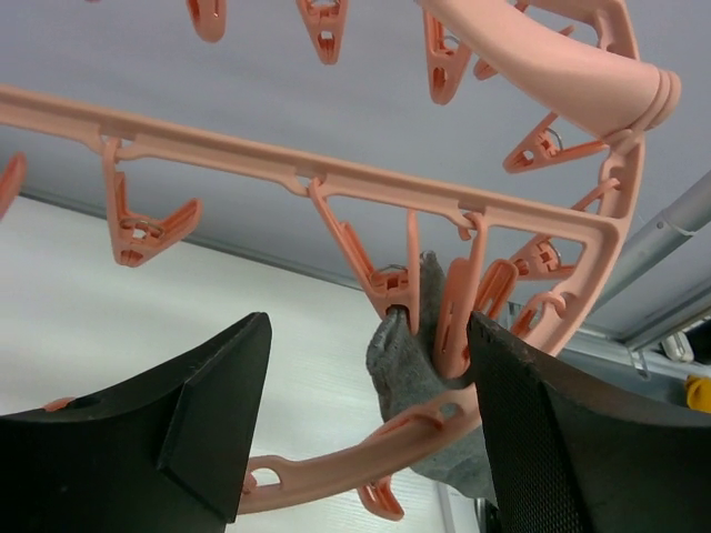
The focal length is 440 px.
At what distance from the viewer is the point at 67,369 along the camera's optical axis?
45.2cm

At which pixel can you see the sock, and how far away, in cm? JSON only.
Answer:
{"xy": [413, 361], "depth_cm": 16.9}

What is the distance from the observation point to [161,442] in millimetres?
75

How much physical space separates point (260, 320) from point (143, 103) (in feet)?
1.493

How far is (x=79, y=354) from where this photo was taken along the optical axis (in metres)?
0.465

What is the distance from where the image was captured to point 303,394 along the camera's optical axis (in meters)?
0.513

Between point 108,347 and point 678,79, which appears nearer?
point 678,79

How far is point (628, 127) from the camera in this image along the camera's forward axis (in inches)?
7.06

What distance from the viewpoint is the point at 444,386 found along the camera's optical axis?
0.164 meters

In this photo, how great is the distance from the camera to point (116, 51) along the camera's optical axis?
445mm

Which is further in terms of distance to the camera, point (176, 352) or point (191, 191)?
point (191, 191)

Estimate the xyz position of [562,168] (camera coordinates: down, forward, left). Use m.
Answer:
(-0.112, 0.488, -0.228)

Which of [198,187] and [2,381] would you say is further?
[198,187]

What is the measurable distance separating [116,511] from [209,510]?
0.035 meters

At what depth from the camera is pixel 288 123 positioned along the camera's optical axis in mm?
484

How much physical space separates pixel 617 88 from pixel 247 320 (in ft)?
0.534

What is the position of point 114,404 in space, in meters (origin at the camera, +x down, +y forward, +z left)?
(0.023, 0.073, 0.042)

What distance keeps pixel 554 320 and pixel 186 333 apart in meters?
0.454
